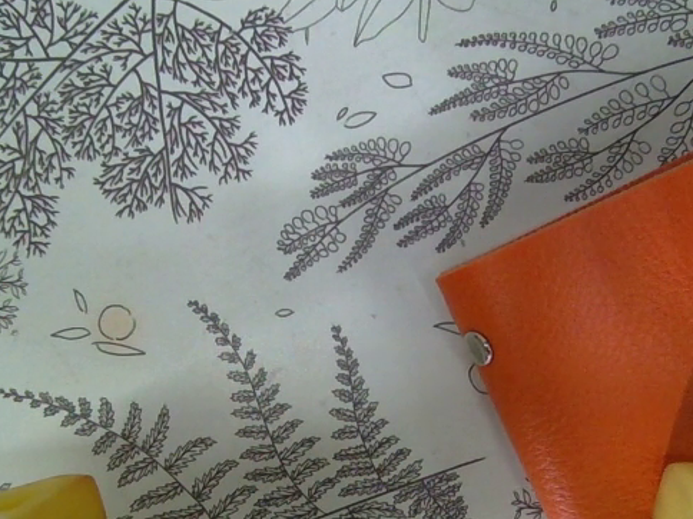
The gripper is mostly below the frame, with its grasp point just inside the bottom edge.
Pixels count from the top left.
Operator: I need to center on the card holder at (636,365). Shift left or right?
Robot: right
Operator: How far forward of the tool tip is the card holder at (636,365), along the tool axis? Measure in centimeters. Digits only.
Robot: 0.7
Operator: Up-down offset from the TCP line to the card holder at (636,365), per the wrist camera? Measure in centimeters. Digits only. Use signs: + is down.
Robot: -2.2
